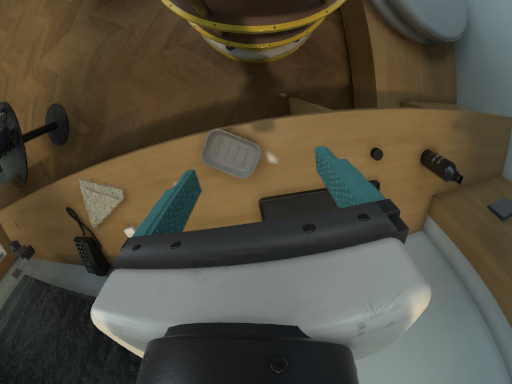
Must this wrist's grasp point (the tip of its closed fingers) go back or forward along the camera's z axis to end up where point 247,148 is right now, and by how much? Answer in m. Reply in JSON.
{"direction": "forward", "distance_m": 0.265}

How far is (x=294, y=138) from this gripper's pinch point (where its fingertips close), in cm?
29.0

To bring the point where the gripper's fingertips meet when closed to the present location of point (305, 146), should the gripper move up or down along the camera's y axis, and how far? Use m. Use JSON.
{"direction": "up", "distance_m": 0.084}

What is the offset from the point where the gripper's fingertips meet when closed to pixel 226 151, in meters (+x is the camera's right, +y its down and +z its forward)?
(-0.066, -0.071, 0.266)

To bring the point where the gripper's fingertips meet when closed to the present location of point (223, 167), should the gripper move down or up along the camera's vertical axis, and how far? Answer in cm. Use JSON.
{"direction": "up", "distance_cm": 3.6}

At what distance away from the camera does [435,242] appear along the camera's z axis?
499mm

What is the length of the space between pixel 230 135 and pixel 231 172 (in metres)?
0.085

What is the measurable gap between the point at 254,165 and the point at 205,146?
0.383ft

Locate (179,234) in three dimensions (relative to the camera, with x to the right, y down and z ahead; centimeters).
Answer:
(-3.2, 1.8, 7.9)

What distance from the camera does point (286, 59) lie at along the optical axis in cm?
96.0

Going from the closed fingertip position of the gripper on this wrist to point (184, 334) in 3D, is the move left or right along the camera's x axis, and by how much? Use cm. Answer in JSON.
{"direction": "left", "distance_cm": 1.6}

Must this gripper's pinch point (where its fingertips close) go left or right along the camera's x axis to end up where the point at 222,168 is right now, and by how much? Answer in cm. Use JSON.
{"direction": "left", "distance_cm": 7.6}

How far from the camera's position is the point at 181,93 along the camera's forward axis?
1054 mm

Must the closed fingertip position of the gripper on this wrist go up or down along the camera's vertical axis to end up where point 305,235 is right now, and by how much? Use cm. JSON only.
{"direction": "down", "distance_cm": 3.5}

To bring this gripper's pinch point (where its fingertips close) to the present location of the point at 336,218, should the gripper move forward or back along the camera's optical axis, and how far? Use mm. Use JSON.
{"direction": "back", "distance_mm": 115}

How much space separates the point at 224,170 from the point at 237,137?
0.083 metres

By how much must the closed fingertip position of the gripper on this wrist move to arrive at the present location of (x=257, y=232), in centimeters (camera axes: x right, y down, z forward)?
(0.1, 3.5, -11.3)

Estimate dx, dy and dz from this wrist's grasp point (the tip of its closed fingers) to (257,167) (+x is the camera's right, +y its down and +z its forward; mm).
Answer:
(4, -37, 294)

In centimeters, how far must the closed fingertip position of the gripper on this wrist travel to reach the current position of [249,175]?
27.9

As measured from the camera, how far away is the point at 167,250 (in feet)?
0.234
